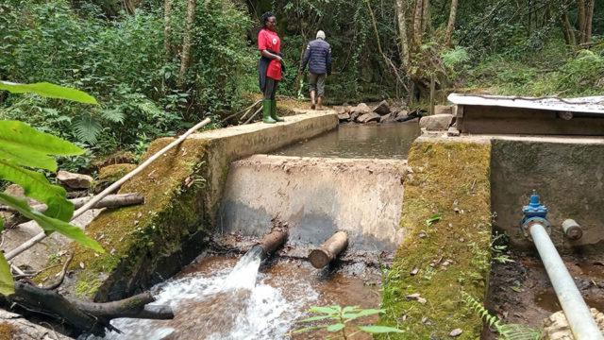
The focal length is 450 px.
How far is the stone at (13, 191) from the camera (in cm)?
474.2
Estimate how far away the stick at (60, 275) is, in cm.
324.2
